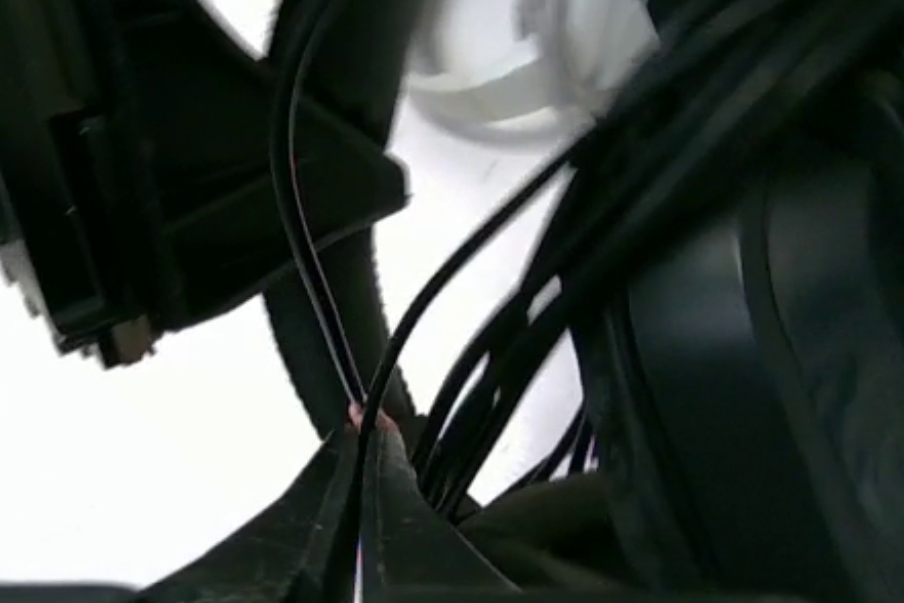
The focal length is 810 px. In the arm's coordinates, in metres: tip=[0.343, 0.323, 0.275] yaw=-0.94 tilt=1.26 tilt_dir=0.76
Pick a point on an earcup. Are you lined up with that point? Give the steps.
Earcup: pixel (829, 415)
Spot straight below the gripper: (588, 574)
Offset right in the image ~ 0.076 m
Offset up in the image ~ -0.005 m, after correcting for the viewing angle (in raw pixels, the point is above the landing spot)
Image right, in the arm's axes = (cos(yaw), sin(yaw)) = (cos(-0.94), sin(-0.94)) = (0.590, -0.808)
Image up, in the arm's axes = (-sin(yaw), cos(yaw)) = (0.808, 0.590)
Move = offset right * image right + offset up * image up = 0.076 * (0.590, -0.808) + (-0.005) * (0.808, 0.590) = (0.041, -0.064) m
Goal = tip + move = (0.343, 0.323) + (0.041, -0.064) = (0.384, 0.259) m
Distance to move = sqrt(0.041**2 + (-0.064)**2) = 0.076 m
Lined up (within 0.02 m)? 0.076 >= 0.02, so no
